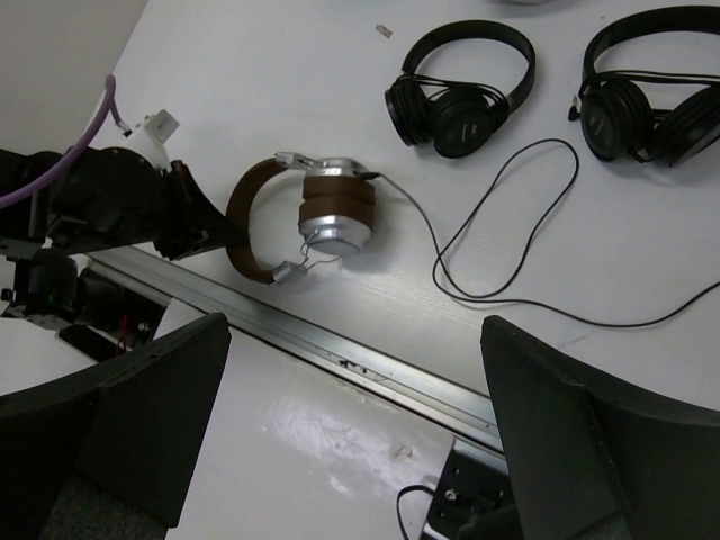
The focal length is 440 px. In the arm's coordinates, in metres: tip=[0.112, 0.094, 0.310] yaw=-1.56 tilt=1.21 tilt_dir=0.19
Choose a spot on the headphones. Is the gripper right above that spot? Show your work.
Headphones: at (466, 111)
Where the gripper would land: (498, 374)
Offset right in the picture: about -0.001 m
Offset up in the picture: about 0.244 m
Picture right, in the arm's axes = (cos(yaw), sin(yaw)) = (cos(-1.56), sin(-1.56)) = (0.011, -1.000)
Picture up, in the arm's axes = (-sin(yaw), cos(yaw)) = (1.000, 0.011)
Move = offset right * picture right + offset up * picture up = -0.001 * (0.011, -1.000) + 0.244 * (1.000, 0.011) = (0.244, 0.004) m
New position = tip + move = (0.112, 0.094) + (0.244, 0.004) = (0.356, 0.098) m
Length of the move = sqrt(0.244^2 + 0.004^2) = 0.244 m
Lined up (within 0.02 m)? 0.244 >= 0.02, so no
